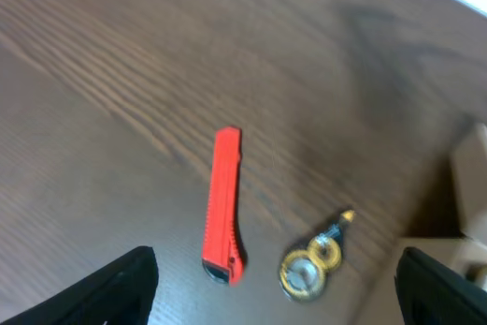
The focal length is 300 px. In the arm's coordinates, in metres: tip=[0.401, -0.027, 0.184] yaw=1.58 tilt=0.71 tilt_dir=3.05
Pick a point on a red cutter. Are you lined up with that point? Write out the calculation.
Red cutter: pixel (221, 256)
Going straight down, the gripper lands at: (254, 243)
Gap right in the image ≈ -0.030 m
Gap up in the image ≈ -0.011 m
Image right, in the arm's axes = (cos(yaw), sin(yaw)) = (cos(1.58), sin(1.58)) = (-0.009, 1.000)
Image up, in the arm's axes = (-sin(yaw), cos(yaw)) = (-1.000, -0.009)
Move = gap right × image right + gap up × image up = -0.030 × (-0.009, 1.000) + (-0.011) × (-1.000, -0.009) = (0.011, -0.030) m
Goal = tip + move = (0.401, -0.027) + (0.011, -0.030) = (0.412, -0.057) m
Distance to move = √(0.011² + (-0.030)²) = 0.032 m
Lined up (within 0.02 m)? 0.032 ≥ 0.02, so no
